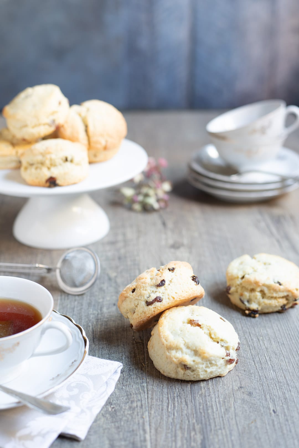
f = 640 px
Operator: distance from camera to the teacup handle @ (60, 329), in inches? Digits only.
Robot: 18.3
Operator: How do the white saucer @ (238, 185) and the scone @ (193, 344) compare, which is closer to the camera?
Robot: scone
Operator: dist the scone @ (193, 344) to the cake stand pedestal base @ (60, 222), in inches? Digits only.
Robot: 9.4
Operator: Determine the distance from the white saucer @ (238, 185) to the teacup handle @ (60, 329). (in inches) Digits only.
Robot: 13.9
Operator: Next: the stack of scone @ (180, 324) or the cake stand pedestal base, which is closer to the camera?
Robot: stack of scone
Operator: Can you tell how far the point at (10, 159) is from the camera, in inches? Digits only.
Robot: 25.2
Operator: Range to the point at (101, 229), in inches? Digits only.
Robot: 27.2
